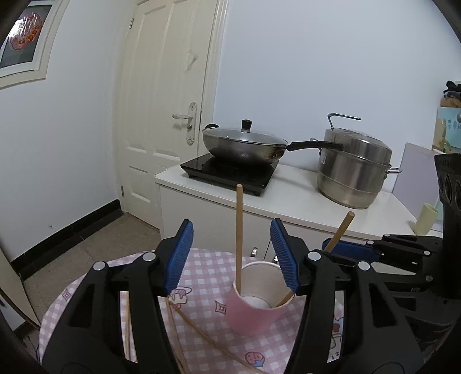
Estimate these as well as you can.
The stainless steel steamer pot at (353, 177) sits 0.46 m from the camera.
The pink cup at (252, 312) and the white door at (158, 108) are 1.18 m apart.
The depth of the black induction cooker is 0.53 m.
